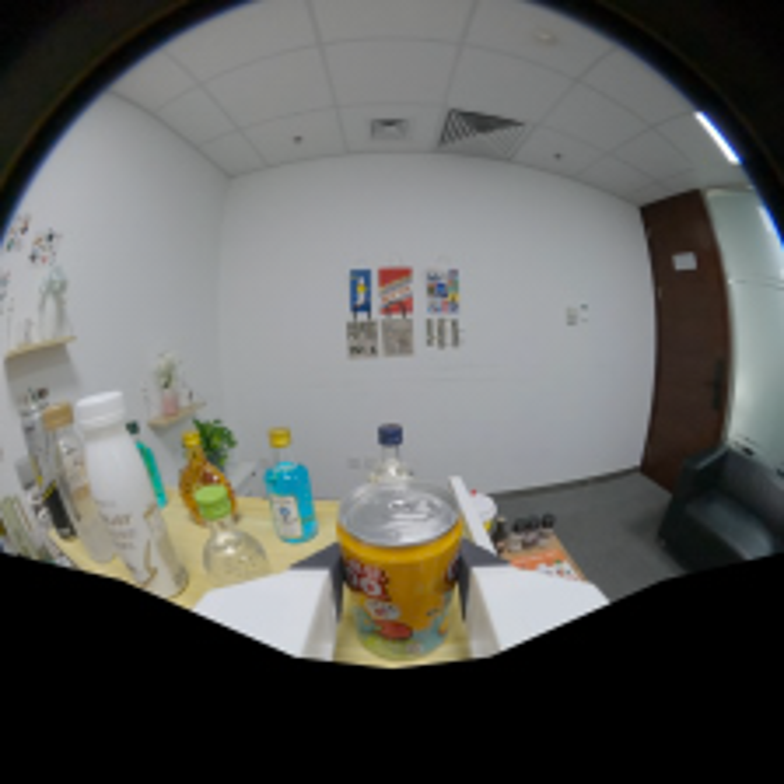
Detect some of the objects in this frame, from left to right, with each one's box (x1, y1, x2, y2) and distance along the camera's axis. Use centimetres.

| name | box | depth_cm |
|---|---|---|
| amber liquid bottle | [178, 430, 238, 525] | 22.8 |
| green potted plant | [192, 416, 238, 469] | 129.7 |
| clear glass bottle | [196, 486, 270, 588] | 12.5 |
| blue liquid bottle | [266, 427, 318, 542] | 22.0 |
| colorful wall poster | [346, 318, 378, 360] | 188.1 |
| colorful wall poster | [350, 270, 371, 318] | 181.2 |
| colorful wall poster | [378, 266, 413, 315] | 182.2 |
| colorful wall poster | [427, 270, 458, 315] | 183.1 |

